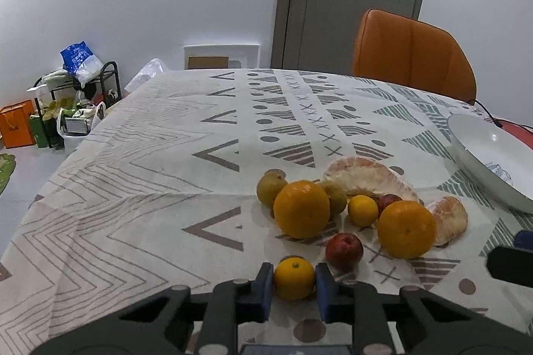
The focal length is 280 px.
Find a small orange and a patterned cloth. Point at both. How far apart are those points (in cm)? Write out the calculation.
Small orange: pixel (293, 277), depth ≈ 13.9 cm
Patterned cloth: pixel (148, 162), depth ≈ 23.3 cm
Difference in the image plane ≈ 15.6 cm
Depth difference = 23.3 − 13.9 = 9.4 cm
Total distance = √(difference in the image plane² + depth difference²) = √(15.6² + 9.4²) = 18.2 cm
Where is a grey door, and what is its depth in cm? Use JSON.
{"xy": [347, 1], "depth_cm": 131.2}
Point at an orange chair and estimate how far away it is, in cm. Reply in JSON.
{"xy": [411, 50], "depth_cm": 72.2}
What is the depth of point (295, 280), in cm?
13.9
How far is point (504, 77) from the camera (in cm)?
85.6
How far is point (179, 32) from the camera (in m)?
1.311
